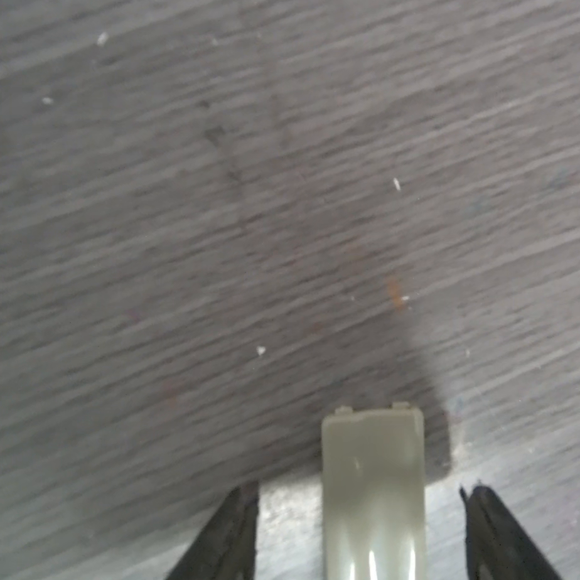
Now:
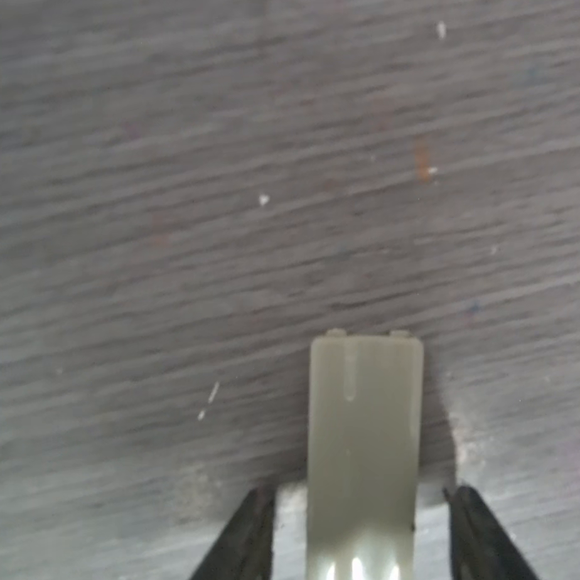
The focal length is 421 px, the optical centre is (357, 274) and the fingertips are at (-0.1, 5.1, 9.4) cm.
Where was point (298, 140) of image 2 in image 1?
[285, 296]
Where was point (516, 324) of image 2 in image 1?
[496, 410]
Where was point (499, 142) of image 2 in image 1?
[459, 265]
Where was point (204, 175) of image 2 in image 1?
[205, 340]
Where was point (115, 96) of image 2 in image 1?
[117, 289]
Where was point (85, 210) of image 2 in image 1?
[99, 390]
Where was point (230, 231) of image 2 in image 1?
[234, 383]
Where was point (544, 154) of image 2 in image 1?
[498, 266]
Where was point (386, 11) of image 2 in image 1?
[348, 178]
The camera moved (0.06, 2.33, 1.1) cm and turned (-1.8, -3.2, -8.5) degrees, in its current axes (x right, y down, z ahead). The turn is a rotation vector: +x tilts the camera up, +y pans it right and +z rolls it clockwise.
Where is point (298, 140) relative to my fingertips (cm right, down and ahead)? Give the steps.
In image 1: (285, 296)
Lens distortion: small
Corrected for the turn = (285, 296) rotated by (1.8, 3.2, 8.5) degrees = (308, 274)
Shift in y = 274 - 140 = 134 px
Pixels from centre = 274 - 274 = 0 px
Depth = (focal length * move down - pixels from centre * move ahead) / shift = (421 * 2.33 - 0 * 1.1) / 134 = (980.93 - 0) / 134 = 980.93 / 134 = 7.3 cm
Right of the camera = (x - centre x) * depth / focal length = (298 - 357) * 7.3 / 421 = -1.0 cm
Down from the camera = (y - centre y) * depth / focal length = (140 - 274) * 7.3 / 421 = -2.3 cm
From the fingertips = (right, down, depth) - fingertips = (-1.0, -2.3, 7.3) - (-0.1, 5.1, 9.4) = (-0.9, -7.4, -2.1) cm
Would closing now pinch that exact spot? no
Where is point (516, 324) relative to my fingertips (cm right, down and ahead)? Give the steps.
In image 1: (496, 410)
Lens distortion: small
Corrected for the turn = (496, 410) rotated by (1.8, 3.2, 8.5) degrees = (500, 419)
Shift in y = 419 - 324 = 95 px
Pixels from centre = 419 - 274 = 145 px
Depth = (focal length * move down - pixels from centre * move ahead) / shift = (421 * 2.33 - 145 * 1.1) / 95 = (980.93 - 159.5) / 95 = 821.43 / 95 = 8.6 cm
Right of the camera = (x - centre x) * depth / focal length = (516 - 357) * 8.6 / 421 = 3.2 cm
Down from the camera = (y - centre y) * depth / focal length = (324 - 274) * 8.6 / 421 = 1.0 cm
From the fingertips = (right, down, depth) - fingertips = (3.2, 1.0, 8.6) - (-0.1, 5.1, 9.4) = (3.3, -4.1, -0.8) cm
Would closing now pinch that exact spot? no
